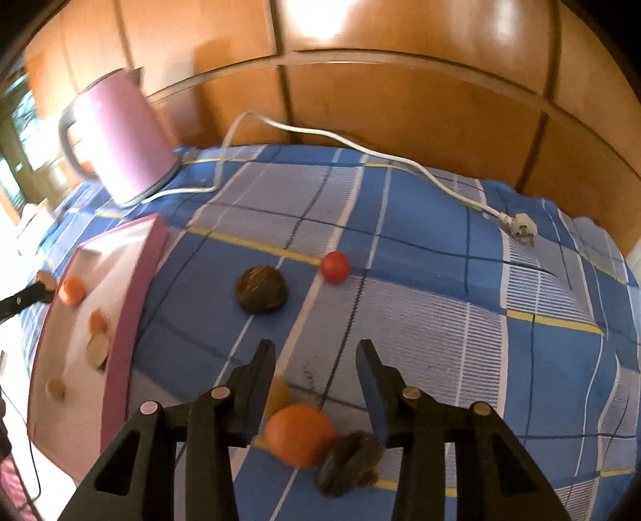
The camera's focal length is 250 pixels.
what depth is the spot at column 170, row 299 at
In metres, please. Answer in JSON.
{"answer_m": 0.207}
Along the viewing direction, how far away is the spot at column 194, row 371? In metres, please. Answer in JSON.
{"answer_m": 0.168}
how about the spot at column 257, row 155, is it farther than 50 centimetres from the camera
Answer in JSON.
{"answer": false}
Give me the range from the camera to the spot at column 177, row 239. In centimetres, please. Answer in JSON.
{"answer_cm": 25.4}
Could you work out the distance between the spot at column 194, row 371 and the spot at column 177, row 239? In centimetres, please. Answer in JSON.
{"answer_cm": 16.1}
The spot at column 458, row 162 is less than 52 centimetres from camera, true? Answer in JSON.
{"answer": true}
